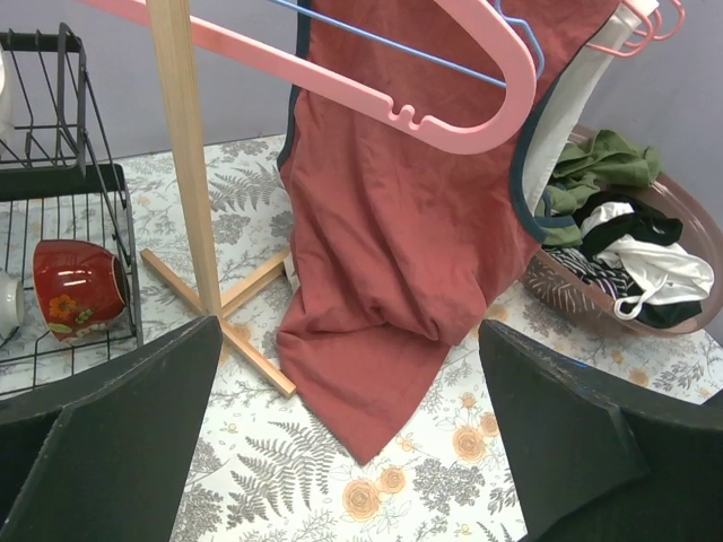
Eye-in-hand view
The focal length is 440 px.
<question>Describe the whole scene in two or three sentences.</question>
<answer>A reddish garment or cloth with dark trim hangs down onto a white surface printed with ferns and flowers, next to a wooden post with a crossed base and a pink hanger. On the left, a black wire rack holds a shiny red cup with a flower design, and on the right a brownish-pink basin holds green, black and white clothes. Two dark gripper fingers reach in from the bottom of the view.</answer>
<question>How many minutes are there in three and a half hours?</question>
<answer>210 minutes</answer>
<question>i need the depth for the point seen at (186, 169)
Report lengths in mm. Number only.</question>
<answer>339</answer>
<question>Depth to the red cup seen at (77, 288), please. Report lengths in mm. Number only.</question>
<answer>438</answer>
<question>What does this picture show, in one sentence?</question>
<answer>A robot or hand-held gripper's view of a patterned surface with a reddish cloth hanging near a wooden stand, a wire rack holding a cup, and a basin of clothes.</answer>
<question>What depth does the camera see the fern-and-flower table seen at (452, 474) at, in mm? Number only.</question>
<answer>502</answer>
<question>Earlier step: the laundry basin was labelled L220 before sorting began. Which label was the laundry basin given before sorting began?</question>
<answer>L220</answer>
